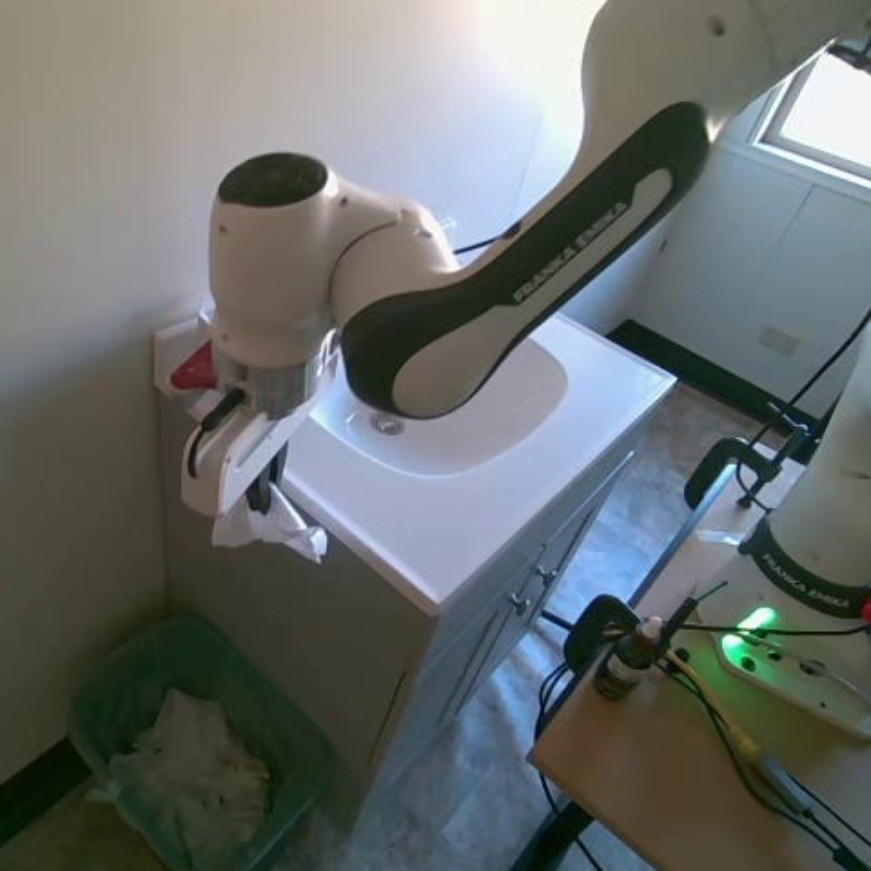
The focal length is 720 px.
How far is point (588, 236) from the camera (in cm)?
42.4
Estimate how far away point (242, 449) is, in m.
0.564
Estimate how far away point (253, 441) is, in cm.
58.5
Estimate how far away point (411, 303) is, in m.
0.442
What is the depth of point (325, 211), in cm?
46.7
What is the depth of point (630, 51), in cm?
41.5
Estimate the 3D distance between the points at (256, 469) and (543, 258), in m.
0.296
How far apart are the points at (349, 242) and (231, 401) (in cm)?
14.8
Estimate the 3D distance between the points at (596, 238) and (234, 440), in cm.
28.7
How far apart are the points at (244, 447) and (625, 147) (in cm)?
33.1
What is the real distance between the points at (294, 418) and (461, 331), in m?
0.236
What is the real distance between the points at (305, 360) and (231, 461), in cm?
9.7
